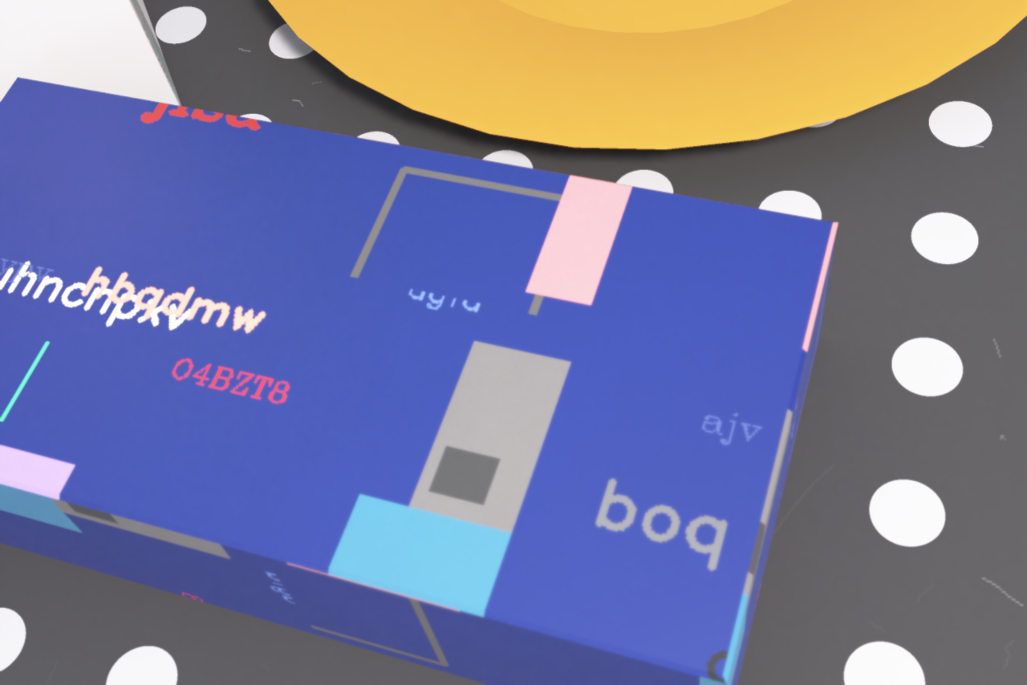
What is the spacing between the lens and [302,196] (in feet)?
0.81

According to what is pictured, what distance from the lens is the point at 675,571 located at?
0.20 meters

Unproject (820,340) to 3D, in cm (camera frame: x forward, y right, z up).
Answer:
(26.2, 6.3, 0.0)

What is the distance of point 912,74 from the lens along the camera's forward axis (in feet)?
0.91

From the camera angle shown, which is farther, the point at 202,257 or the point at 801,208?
the point at 801,208

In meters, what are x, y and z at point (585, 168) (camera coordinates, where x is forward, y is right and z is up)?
(0.294, 0.016, 0.040)

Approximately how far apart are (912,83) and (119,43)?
0.17 metres

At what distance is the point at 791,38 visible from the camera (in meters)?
0.29

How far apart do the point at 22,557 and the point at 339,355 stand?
3.31 inches

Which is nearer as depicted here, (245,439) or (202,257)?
(245,439)

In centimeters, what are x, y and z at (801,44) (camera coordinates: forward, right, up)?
(29.3, 6.6, 6.8)

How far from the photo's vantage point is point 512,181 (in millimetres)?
244

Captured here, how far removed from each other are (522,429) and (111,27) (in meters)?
0.14

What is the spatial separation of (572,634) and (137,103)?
0.15 m

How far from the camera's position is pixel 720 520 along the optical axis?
202 millimetres

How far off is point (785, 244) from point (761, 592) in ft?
0.21

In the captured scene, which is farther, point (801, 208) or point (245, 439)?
point (801, 208)

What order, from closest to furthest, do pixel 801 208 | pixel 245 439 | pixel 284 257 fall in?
1. pixel 245 439
2. pixel 284 257
3. pixel 801 208

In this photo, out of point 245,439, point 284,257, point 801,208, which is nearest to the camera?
point 245,439

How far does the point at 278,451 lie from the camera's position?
0.22 meters

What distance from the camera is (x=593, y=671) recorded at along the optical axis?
0.669 feet

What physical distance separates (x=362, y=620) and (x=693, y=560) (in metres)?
0.06

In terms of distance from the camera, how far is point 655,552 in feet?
0.66
